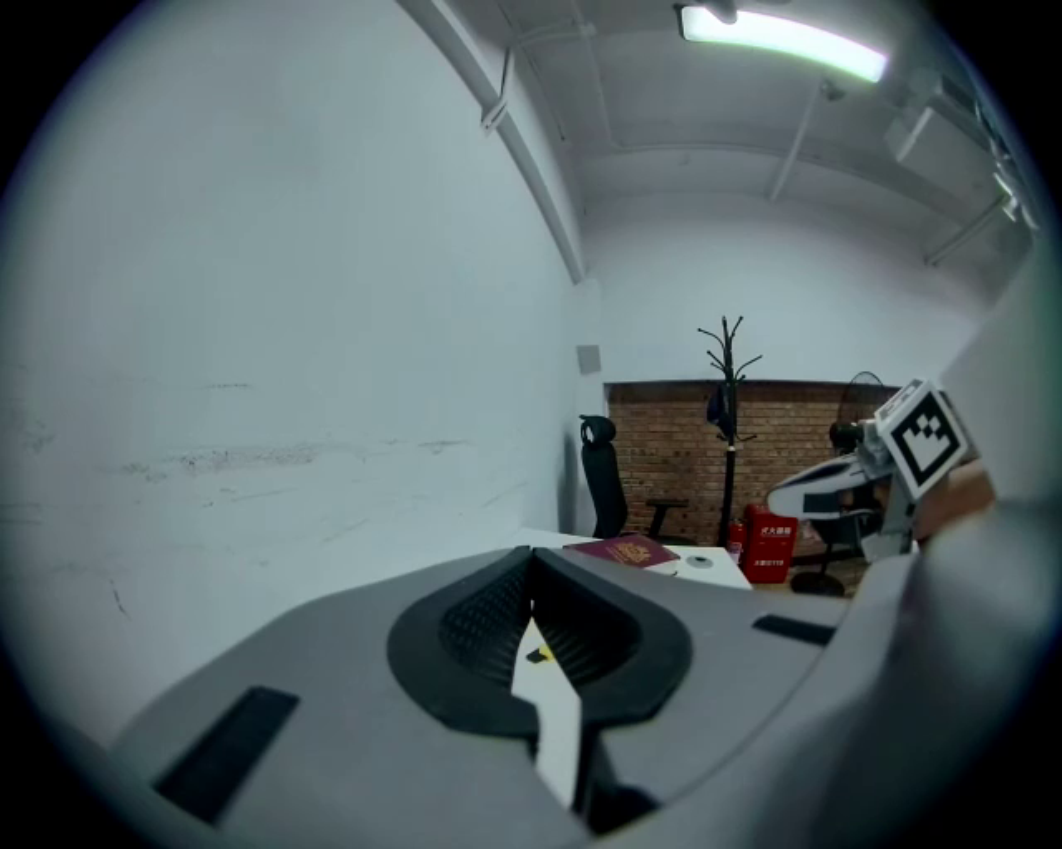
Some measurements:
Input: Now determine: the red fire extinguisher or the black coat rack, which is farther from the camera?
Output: red fire extinguisher
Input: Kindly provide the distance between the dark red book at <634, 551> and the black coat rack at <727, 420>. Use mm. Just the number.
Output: 1194
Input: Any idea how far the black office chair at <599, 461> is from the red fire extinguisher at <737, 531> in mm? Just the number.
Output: 1292
